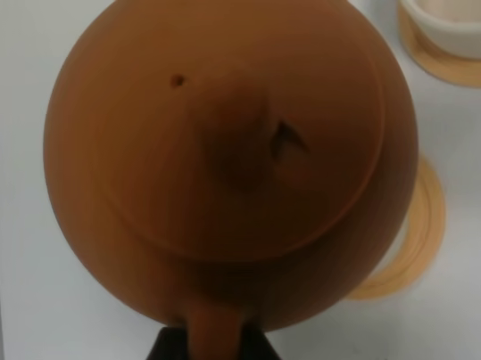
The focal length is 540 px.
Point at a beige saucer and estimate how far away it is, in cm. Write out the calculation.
Position in the image: (427, 209)
Opposite edges: (380, 297), (439, 184)
Size in pixels = √((439 - 380)² + (297 - 184)²) = 127 px
Real size ≈ 5.7 cm
Depth = focal length · real size / size in pixels = 540 · 5.7 / 127 = 24.2 cm
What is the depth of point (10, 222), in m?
0.474
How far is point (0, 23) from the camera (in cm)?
47.3
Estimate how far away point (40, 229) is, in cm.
44.7
